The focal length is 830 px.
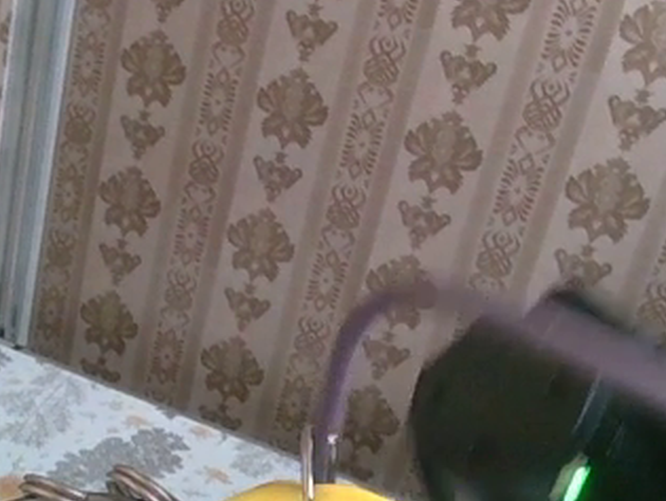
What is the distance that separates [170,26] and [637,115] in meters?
0.415

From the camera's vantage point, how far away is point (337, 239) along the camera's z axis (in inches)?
30.08

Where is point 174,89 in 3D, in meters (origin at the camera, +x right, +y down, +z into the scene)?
(-0.150, -0.151, 0.765)

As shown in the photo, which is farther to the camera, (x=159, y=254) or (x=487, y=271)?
(x=159, y=254)

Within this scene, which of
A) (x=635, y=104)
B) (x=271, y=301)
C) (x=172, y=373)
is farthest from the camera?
(x=172, y=373)

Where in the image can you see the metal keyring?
[307,472]

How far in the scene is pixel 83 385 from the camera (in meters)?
0.775

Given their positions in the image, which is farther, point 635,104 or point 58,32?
point 58,32

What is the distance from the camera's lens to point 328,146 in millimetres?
743

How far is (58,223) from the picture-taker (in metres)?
0.838

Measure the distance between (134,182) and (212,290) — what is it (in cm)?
13.1

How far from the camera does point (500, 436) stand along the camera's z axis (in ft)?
0.714

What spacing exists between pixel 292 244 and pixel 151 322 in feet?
0.592

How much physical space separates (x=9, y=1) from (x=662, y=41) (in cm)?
56.8

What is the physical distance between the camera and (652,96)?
665 millimetres

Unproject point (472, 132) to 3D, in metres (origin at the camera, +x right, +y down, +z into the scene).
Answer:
(0.119, -0.102, 0.708)

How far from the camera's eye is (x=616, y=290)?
0.715 metres

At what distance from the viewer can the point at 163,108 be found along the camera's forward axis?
30.46 inches
